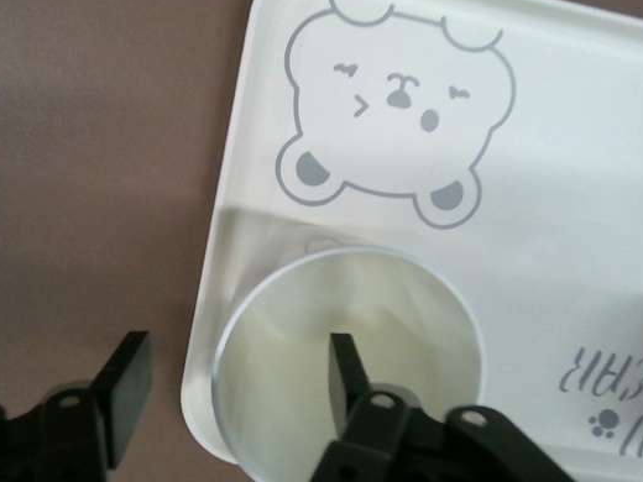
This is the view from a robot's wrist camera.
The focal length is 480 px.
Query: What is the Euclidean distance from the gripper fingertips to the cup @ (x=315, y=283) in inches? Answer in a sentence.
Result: Distance is 2.1 inches.
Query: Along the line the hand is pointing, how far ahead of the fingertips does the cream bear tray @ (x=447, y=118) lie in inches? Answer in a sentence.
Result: The cream bear tray @ (x=447, y=118) is 2.1 inches ahead.
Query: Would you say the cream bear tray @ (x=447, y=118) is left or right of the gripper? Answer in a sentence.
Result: That's right.
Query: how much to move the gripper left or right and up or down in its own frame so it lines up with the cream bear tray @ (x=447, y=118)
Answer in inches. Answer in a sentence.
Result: The alignment correction needed for the cream bear tray @ (x=447, y=118) in gripper coordinates is 3.5 inches right and 3.5 inches up.
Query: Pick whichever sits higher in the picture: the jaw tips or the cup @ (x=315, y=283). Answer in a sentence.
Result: In the picture, the cup @ (x=315, y=283) appears higher than the jaw tips.
